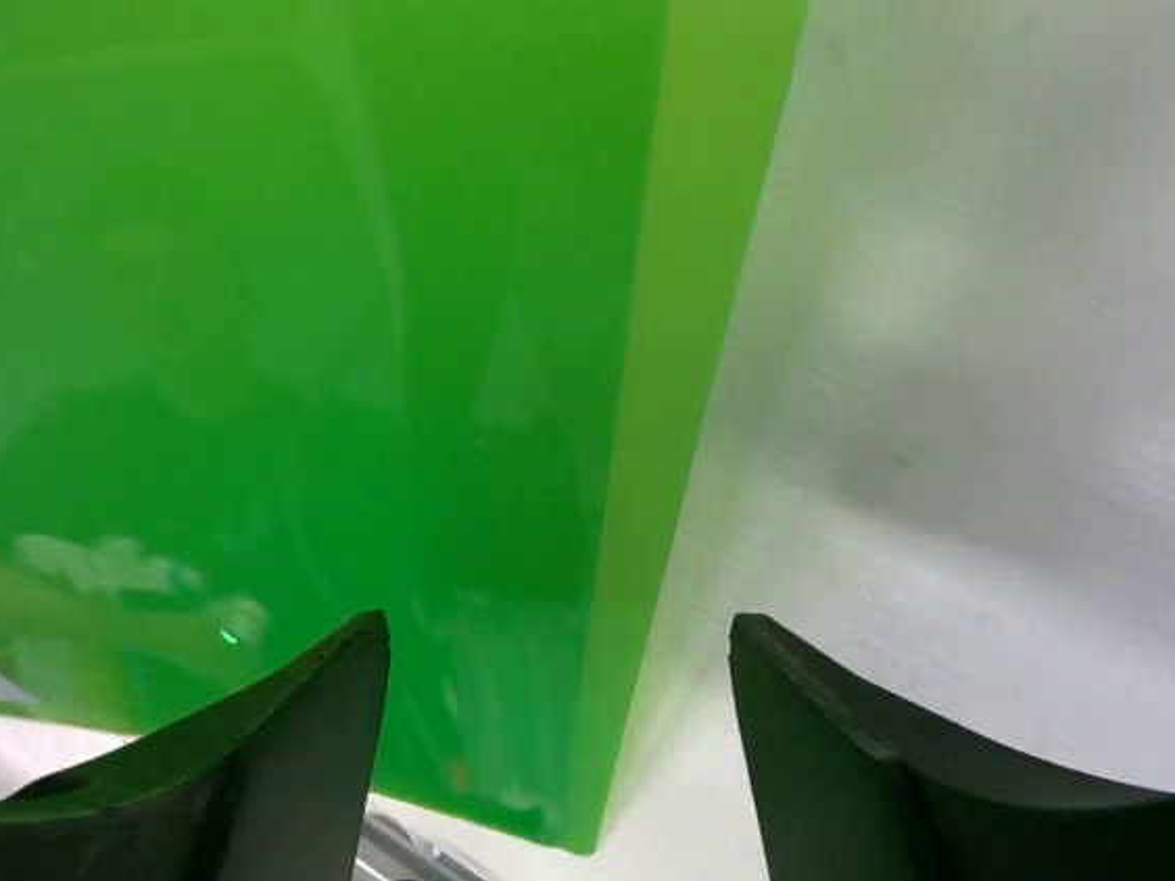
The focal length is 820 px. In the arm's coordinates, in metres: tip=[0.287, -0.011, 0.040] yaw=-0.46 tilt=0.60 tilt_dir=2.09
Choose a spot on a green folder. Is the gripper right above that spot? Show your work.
Green folder: pixel (314, 312)
Spot straight below the gripper: (669, 508)
Gap right in the picture ≈ -0.075 m
Gap up in the picture ≈ 0.042 m
Picture right, in the arm's axes = (cos(yaw), sin(yaw)) = (cos(-0.46), sin(-0.46)) = (0.896, -0.444)
Picture up, in the arm's axes = (-sin(yaw), cos(yaw)) = (0.444, 0.896)
Move = gap right × picture right + gap up × picture up = -0.075 × (0.896, -0.444) + 0.042 × (0.444, 0.896) = (-0.049, 0.071) m
Target = tip + move = (0.287, -0.011) + (-0.049, 0.071) = (0.238, 0.060) m
Length of the move = √((-0.049)² + 0.071²) = 0.086 m
Lined up (within 0.02 m)? 0.086 ≥ 0.02, so no
